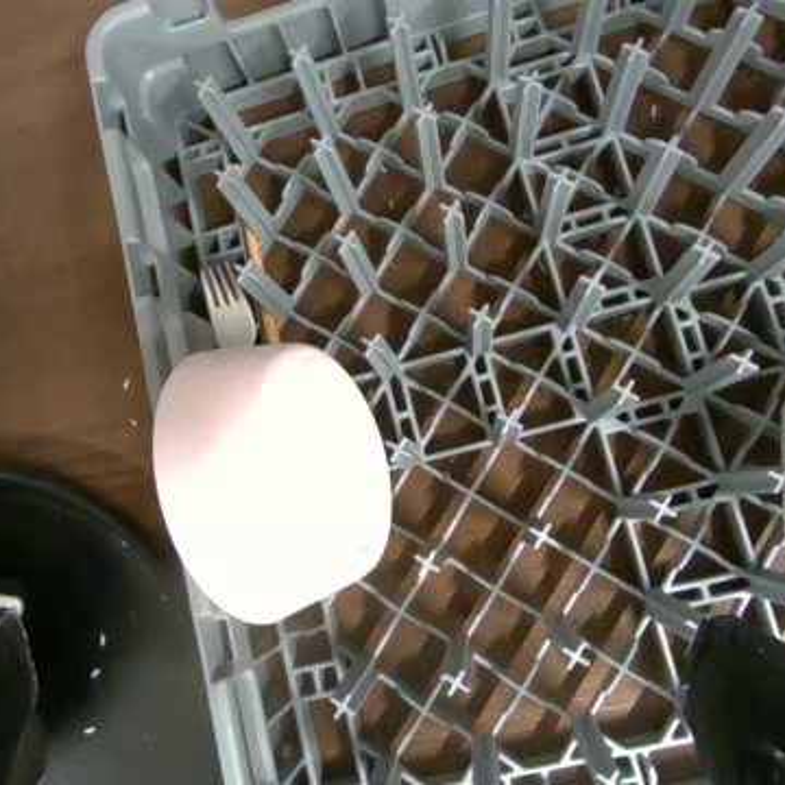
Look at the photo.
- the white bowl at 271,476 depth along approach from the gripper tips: 14.5 cm
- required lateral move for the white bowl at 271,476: left
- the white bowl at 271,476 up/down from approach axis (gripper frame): 6.1 cm down
